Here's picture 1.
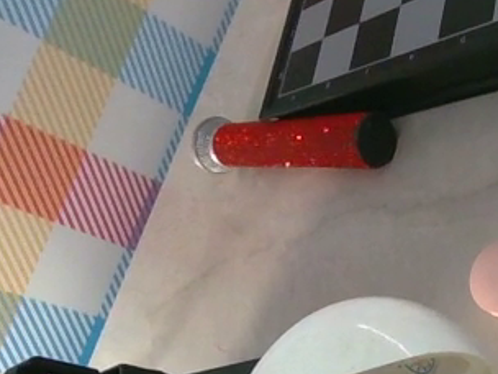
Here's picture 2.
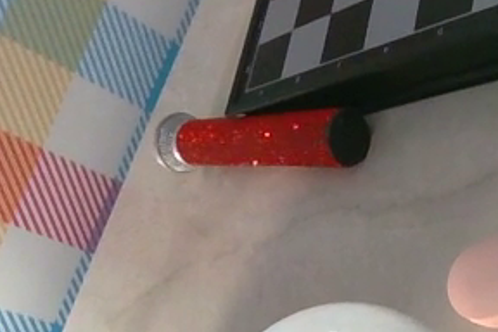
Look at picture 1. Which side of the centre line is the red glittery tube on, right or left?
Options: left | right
right
